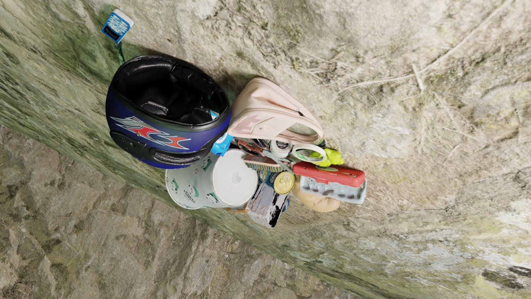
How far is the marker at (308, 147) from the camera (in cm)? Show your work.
Opposite edges: (292, 147), (324, 147)
Physical size across the view ≈ 8.6 cm
Apparent size = 324 - 292 = 32 px
Focal length ≈ 380 px
Distance = focal length * physical size / apparent size = 380 * 8.6 / 32 = 102.1 cm
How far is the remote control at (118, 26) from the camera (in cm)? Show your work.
Opposite edges: (125, 14), (108, 36)
Physical size across the view ≈ 6.5 cm
Apparent size = sqrt((125 - 108)^2 + (36 - 14)^2) = 28 px
Distance = focal length * physical size / apparent size = 380 * 6.5 / 28 = 88.2 cm
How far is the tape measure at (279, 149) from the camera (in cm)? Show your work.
Opposite edges: (269, 146), (292, 146)
Physical size across the view ≈ 6.1 cm
Apparent size = 292 - 269 = 23 px
Distance = focal length * physical size / apparent size = 380 * 6.1 / 23 = 100.8 cm
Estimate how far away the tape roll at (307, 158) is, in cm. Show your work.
Opposite edges: (292, 148), (325, 157)
Physical size across the view ≈ 8.9 cm
Apparent size = sqrt((325 - 292)^2 + (157 - 148)^2) = 34 px
Distance = focal length * physical size / apparent size = 380 * 8.9 / 34 = 99.5 cm
